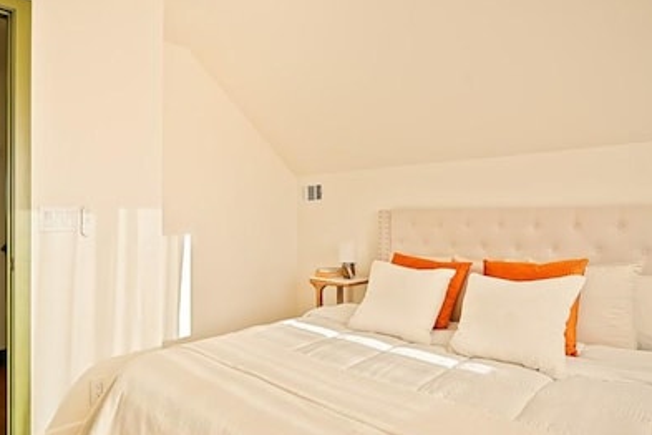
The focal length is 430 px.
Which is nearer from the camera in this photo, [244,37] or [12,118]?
[12,118]

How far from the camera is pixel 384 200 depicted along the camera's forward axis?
358 cm

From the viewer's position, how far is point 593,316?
2.22 m

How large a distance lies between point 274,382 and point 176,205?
6.49ft

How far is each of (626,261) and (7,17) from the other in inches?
134

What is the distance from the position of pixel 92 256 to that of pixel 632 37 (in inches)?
112

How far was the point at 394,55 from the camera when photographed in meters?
2.64

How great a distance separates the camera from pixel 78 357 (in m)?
2.14

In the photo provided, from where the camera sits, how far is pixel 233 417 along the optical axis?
1332mm

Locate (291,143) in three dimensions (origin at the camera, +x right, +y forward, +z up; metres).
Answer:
(-0.33, 3.79, 0.65)

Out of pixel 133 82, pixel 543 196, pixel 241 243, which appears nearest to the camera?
pixel 133 82

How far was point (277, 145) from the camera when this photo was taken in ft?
12.8

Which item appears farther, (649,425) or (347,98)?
(347,98)

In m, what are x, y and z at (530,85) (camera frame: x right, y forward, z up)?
(1.12, 2.52, 0.74)

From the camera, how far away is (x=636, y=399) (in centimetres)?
153

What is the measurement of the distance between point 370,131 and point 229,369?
6.99ft

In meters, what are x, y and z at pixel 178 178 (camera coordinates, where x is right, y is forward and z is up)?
(-1.13, 3.19, 0.30)

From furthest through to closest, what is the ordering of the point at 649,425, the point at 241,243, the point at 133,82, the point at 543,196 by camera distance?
the point at 241,243, the point at 543,196, the point at 133,82, the point at 649,425

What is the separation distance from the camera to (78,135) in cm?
215

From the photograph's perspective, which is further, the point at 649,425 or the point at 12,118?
the point at 12,118

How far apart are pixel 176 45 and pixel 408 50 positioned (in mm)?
1732

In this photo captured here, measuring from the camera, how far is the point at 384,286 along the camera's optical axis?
2563mm

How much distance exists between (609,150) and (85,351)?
10.2 ft
